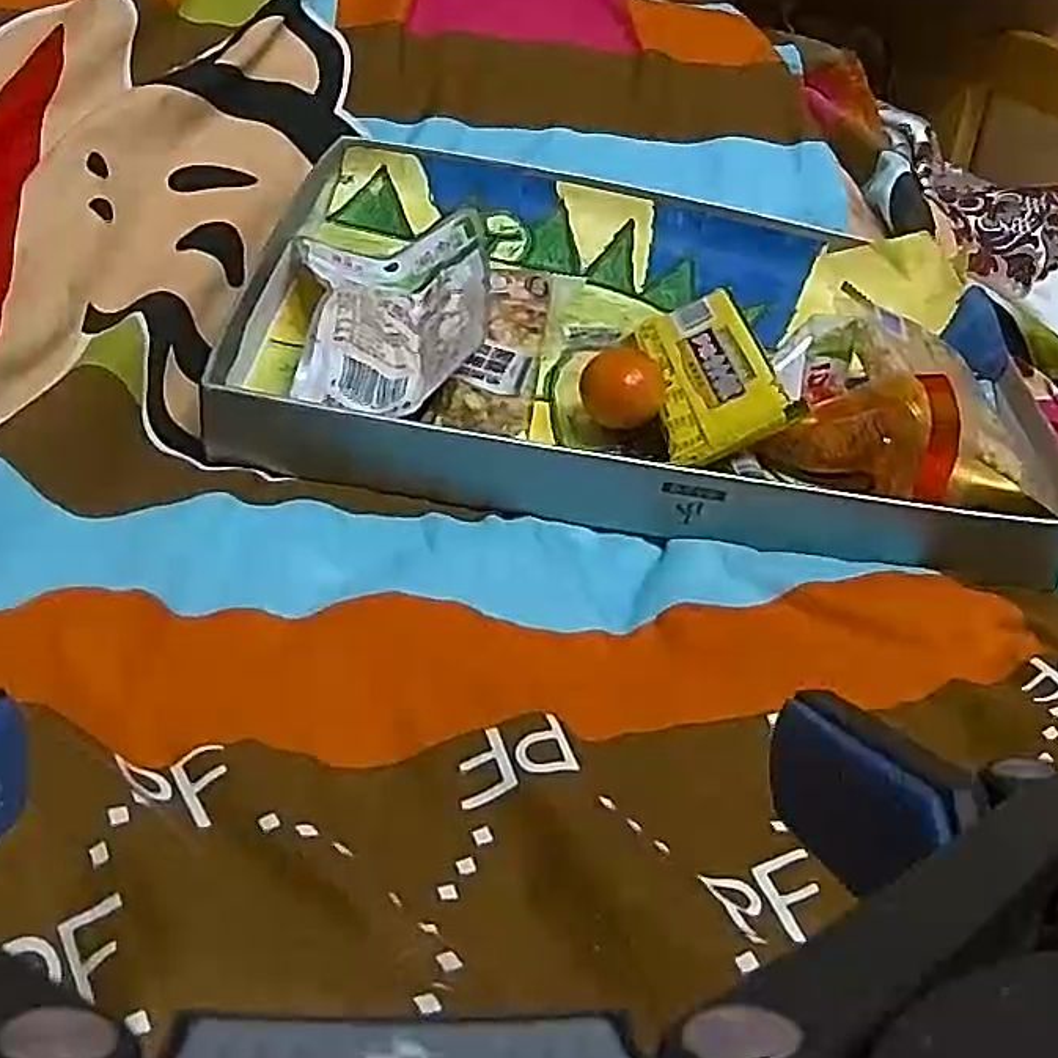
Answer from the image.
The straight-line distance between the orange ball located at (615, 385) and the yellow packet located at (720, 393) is 4.2 centimeters.
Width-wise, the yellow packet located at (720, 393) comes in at 4.4 centimeters.
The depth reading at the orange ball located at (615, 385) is 45.6 centimeters.
